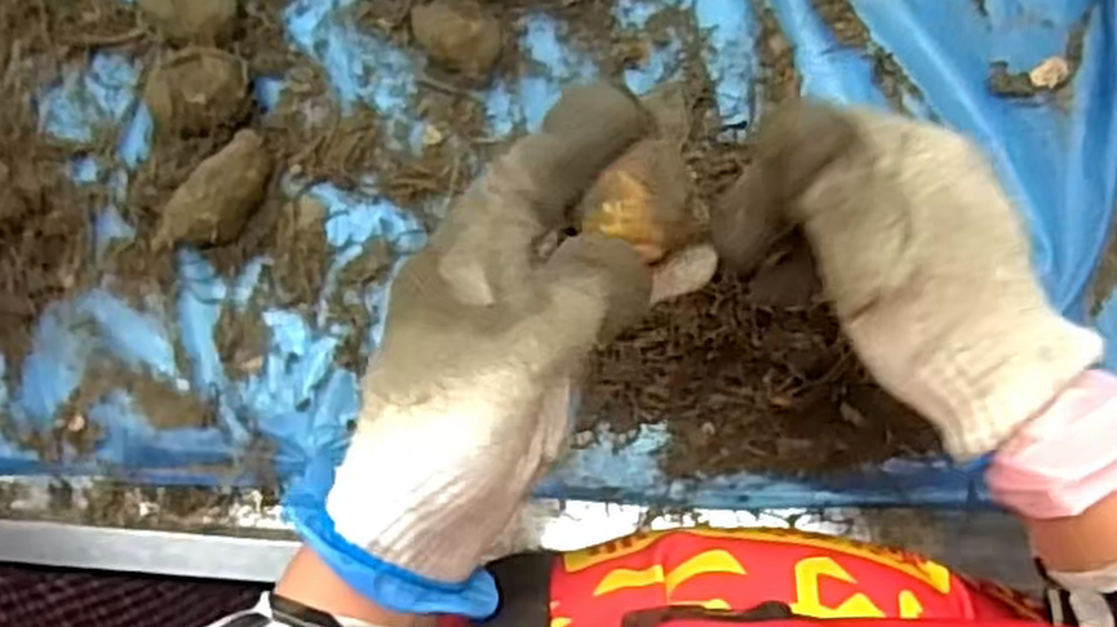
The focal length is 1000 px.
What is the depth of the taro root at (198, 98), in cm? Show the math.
Edge pixels: (144, 93), (251, 93)
Physical size ≈ 5.2 cm
Size in the image = 251 - 144 = 107 px
Depth = focal length · physical size / size in the image = 1000 · 5.2 / 107 = 48.6 cm
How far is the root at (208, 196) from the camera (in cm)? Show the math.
Edge pixels: (265, 138), (169, 248)
Physical size ≈ 7.0 cm
Size in the image = √((265 - 169)² + (248 - 138)²) = 146 px
Depth = focal length · physical size / size in the image = 1000 · 7.0 / 146 = 47.9 cm
